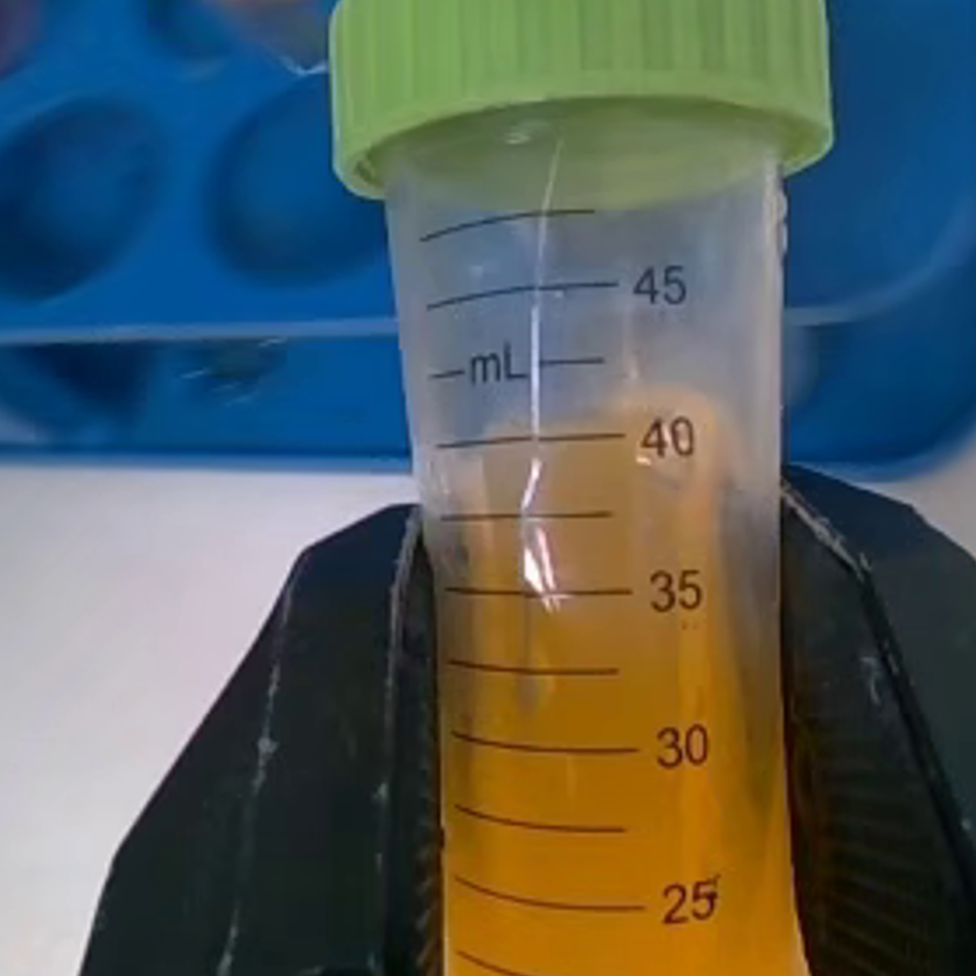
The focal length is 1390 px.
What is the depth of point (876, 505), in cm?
8.9
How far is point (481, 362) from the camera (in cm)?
8.8
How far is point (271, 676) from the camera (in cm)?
7.7
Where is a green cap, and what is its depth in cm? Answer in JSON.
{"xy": [610, 5], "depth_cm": 8.1}
